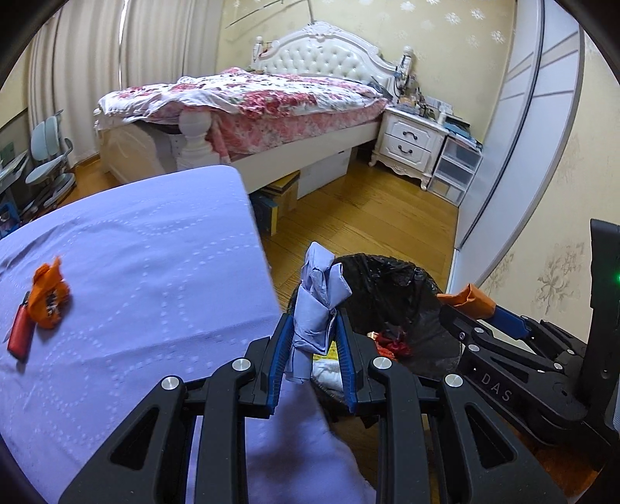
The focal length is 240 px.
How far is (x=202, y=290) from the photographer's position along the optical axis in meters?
0.160

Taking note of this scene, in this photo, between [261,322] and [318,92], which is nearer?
[261,322]

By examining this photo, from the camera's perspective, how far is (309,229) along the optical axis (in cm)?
116.1

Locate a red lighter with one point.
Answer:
(18, 335)

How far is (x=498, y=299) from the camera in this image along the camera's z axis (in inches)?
16.97

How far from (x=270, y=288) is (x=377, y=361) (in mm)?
111

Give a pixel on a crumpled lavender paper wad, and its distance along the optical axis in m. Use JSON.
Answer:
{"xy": [316, 302], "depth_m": 0.119}

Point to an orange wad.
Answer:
(49, 299)

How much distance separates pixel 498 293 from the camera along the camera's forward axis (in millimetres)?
446

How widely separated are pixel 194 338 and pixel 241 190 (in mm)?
179

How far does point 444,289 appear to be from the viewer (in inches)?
39.80

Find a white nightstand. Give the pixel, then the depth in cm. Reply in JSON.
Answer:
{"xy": [411, 144], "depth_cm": 157.6}

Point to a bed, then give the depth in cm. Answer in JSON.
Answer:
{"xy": [252, 97], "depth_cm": 63.0}

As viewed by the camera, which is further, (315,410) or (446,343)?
(446,343)

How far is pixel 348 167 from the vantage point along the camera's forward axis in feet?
5.834

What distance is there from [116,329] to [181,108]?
56.3cm

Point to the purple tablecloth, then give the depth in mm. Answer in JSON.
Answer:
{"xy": [136, 271], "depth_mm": 161}

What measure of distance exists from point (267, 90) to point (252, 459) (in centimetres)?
97.2

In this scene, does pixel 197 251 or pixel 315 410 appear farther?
pixel 197 251

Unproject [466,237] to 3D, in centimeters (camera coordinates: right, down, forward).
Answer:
(88.6, -13.2, 115.1)

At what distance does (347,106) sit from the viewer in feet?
3.537

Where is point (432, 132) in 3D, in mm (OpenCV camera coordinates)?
(908, -964, 1434)

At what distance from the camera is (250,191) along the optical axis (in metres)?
0.889
